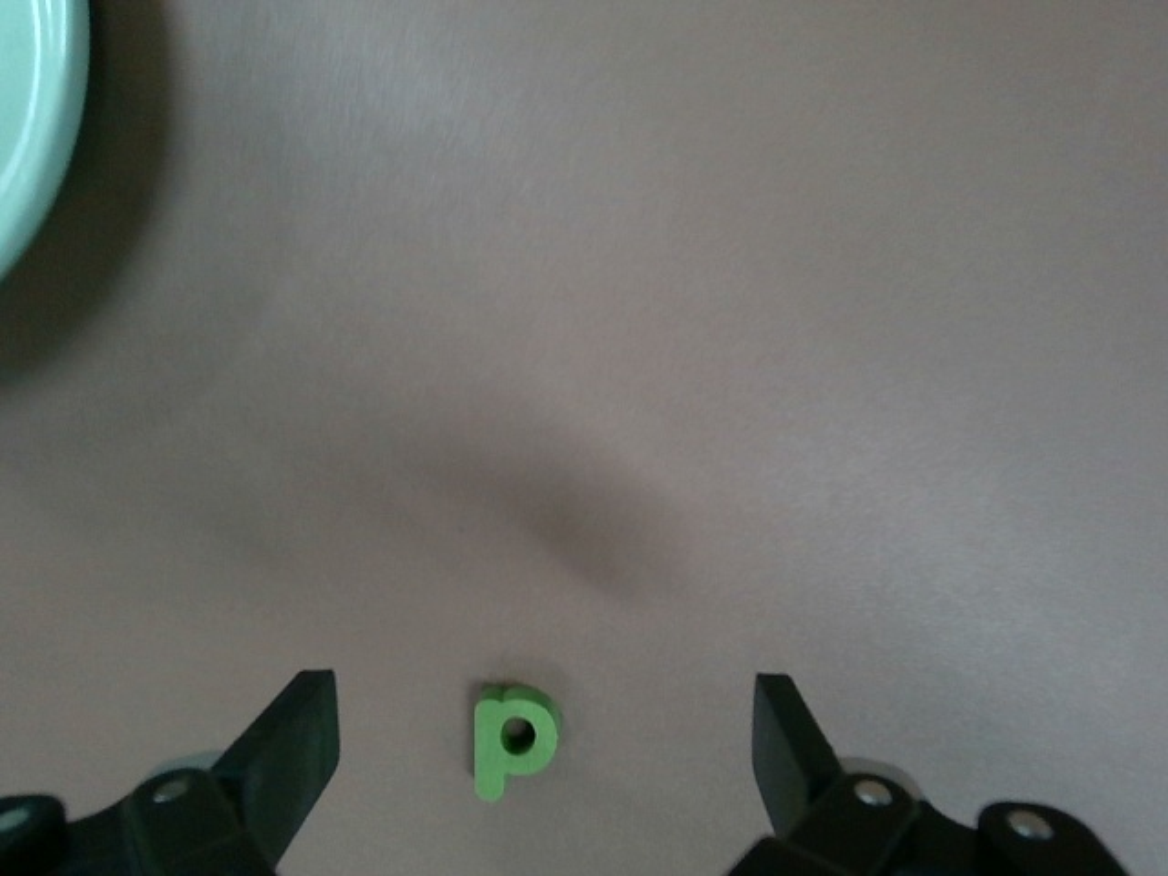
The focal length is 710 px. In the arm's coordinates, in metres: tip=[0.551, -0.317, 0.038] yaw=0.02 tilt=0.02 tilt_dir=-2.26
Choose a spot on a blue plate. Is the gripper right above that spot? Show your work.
Blue plate: pixel (42, 31)
Going straight down, the gripper lands at: (557, 638)
Gap right in the image ≈ -0.114 m
Gap up in the image ≈ 0.160 m
Image right, in the arm's axes = (cos(yaw), sin(yaw)) = (cos(0.02), sin(0.02)) = (1.000, 0.020)
Image up, in the arm's axes = (-sin(yaw), cos(yaw)) = (-0.020, 1.000)
Move = gap right × image right + gap up × image up = -0.114 × (1.000, 0.020) + 0.160 × (-0.020, 1.000) = (-0.117, 0.158) m
New position = tip + move = (0.551, -0.317) + (-0.117, 0.158) = (0.434, -0.159) m
Distance to move = √((-0.117)² + 0.158²) = 0.197 m
Lined up (within 0.02 m)? 0.197 ≥ 0.02, so no
